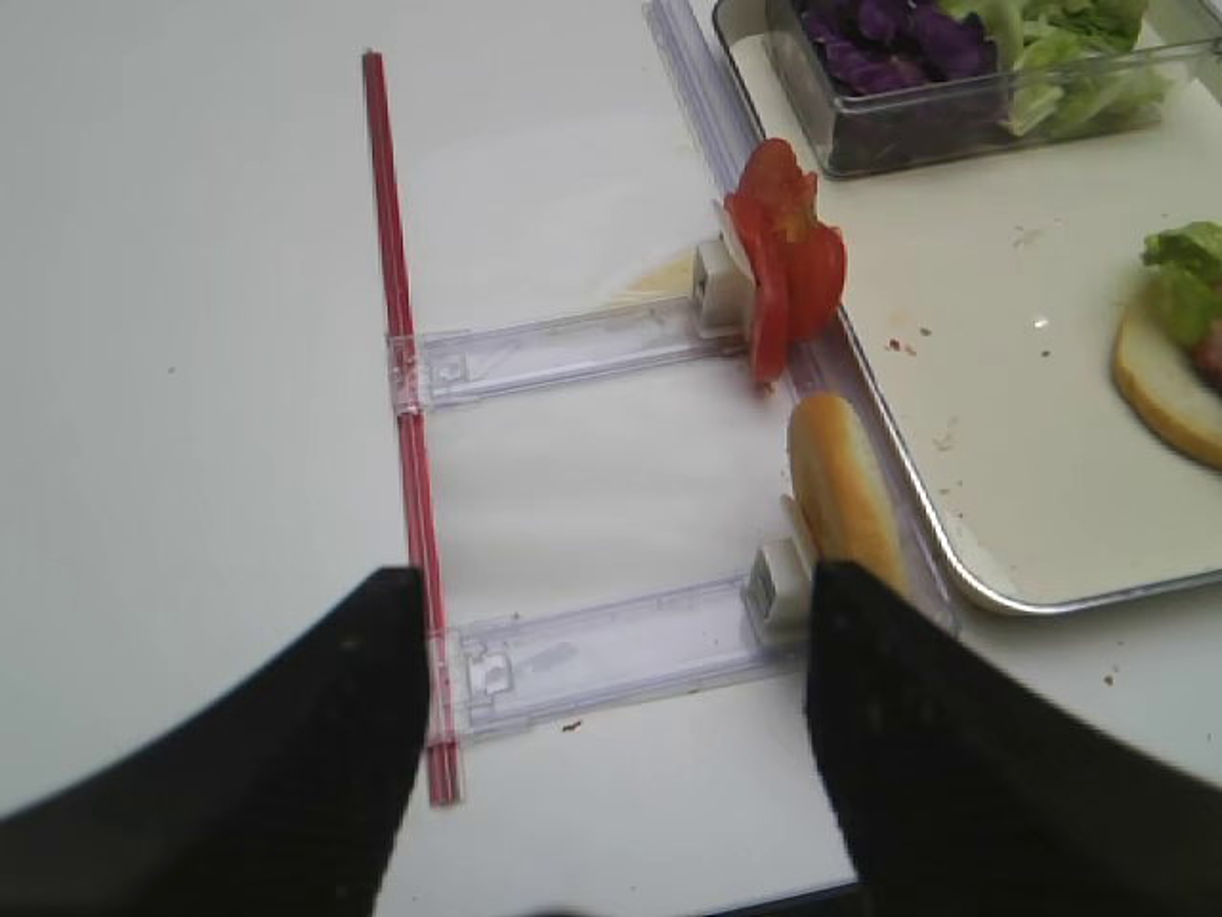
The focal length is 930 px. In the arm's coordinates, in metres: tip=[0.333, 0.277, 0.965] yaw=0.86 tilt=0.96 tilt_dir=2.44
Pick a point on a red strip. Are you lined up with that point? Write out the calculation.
Red strip: pixel (417, 488)
Going straight down, the gripper lands at: (621, 871)
Gap right in the image ≈ -0.080 m
Gap up in the image ≈ 0.139 m
Image right, in the arm's axes = (cos(yaw), sin(yaw)) = (cos(0.86), sin(0.86)) = (0.652, 0.758)
Image up, in the arm's axes = (-sin(yaw), cos(yaw)) = (-0.758, 0.652)
Move = gap right * image right + gap up * image up = -0.080 * (0.652, 0.758) + 0.139 * (-0.758, 0.652) = (-0.158, 0.030) m
New position = tip + move = (0.333, 0.277) + (-0.158, 0.030) = (0.175, 0.307) m
Distance to move = sqrt((-0.158)^2 + 0.030^2) = 0.161 m
Lined up (within 0.02 m)? 0.161 >= 0.02, so no
